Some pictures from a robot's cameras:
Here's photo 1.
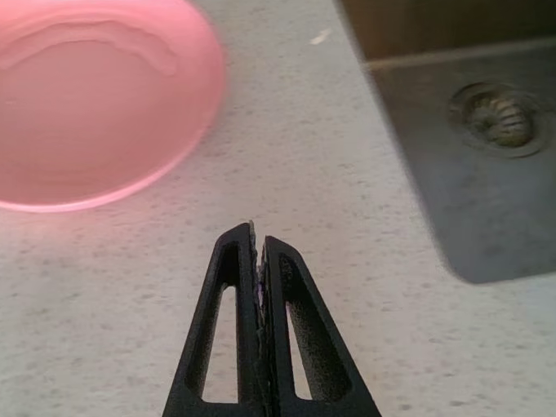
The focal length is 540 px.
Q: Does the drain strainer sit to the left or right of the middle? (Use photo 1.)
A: right
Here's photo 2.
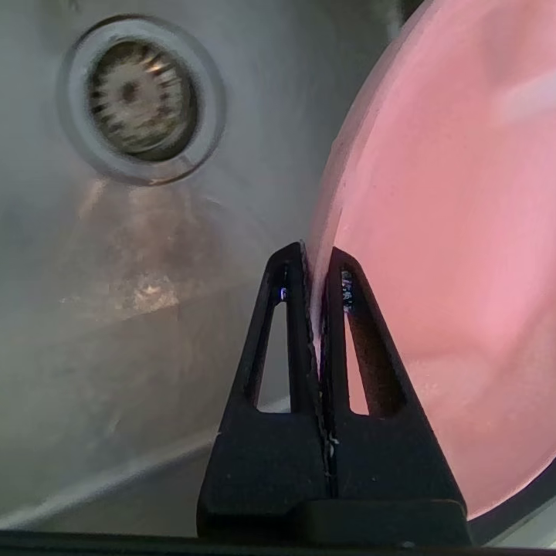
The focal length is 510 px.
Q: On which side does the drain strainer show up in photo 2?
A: left
